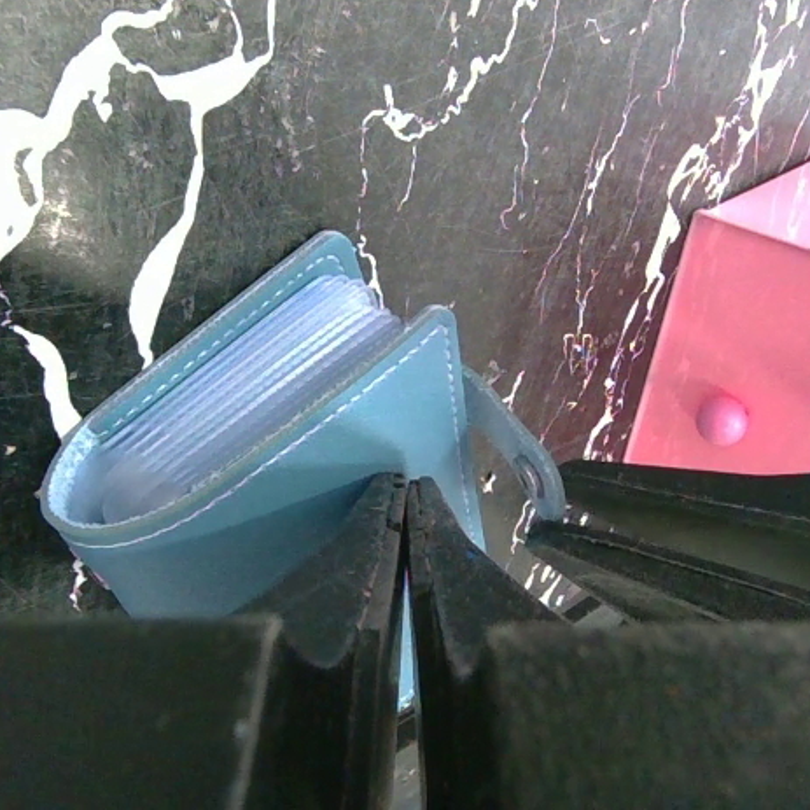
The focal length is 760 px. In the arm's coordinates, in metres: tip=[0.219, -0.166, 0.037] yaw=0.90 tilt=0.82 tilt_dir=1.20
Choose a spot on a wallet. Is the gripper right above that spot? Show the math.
Wallet: pixel (315, 394)
Where the gripper would land: (305, 419)
Offset right in the picture ~ -0.013 m
Offset up in the picture ~ 0.026 m
Picture right, in the arm's axes = (cos(yaw), sin(yaw)) = (cos(0.90), sin(0.90)) = (0.622, 0.783)
Picture up, in the arm's axes = (-sin(yaw), cos(yaw)) = (-0.783, 0.622)
Move = offset right * picture right + offset up * picture up = -0.013 * (0.622, 0.783) + 0.026 * (-0.783, 0.622) = (-0.028, 0.006) m
Target = tip + move = (0.219, -0.166) + (-0.028, 0.006) = (0.191, -0.160) m
Length of the move = sqrt((-0.028)**2 + 0.006**2) = 0.029 m
Lined up (within 0.02 m)? 0.029 >= 0.02, so no
